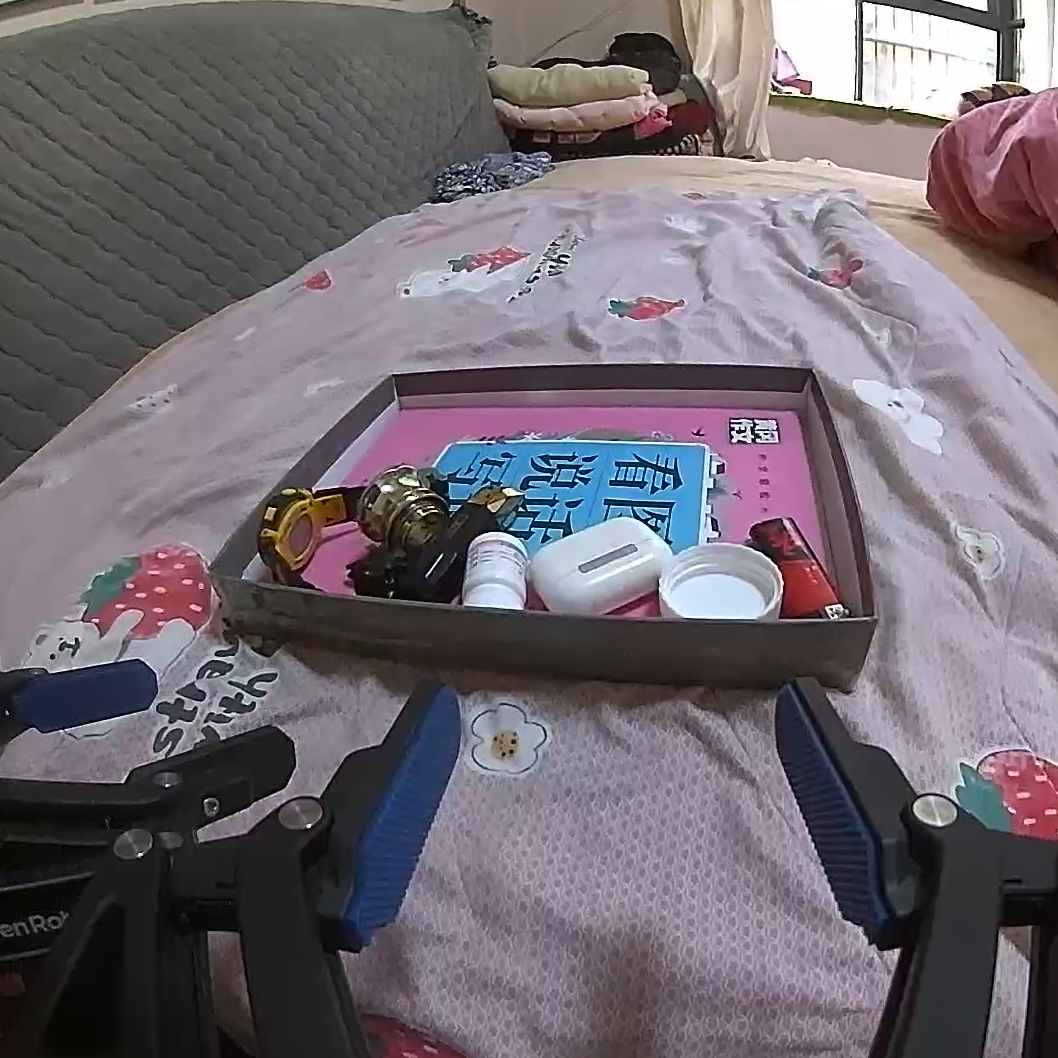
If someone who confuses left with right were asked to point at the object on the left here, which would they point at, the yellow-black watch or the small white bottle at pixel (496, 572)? the small white bottle
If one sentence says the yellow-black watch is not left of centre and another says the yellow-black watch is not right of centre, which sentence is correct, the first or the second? the second
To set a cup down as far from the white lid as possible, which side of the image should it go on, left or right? left
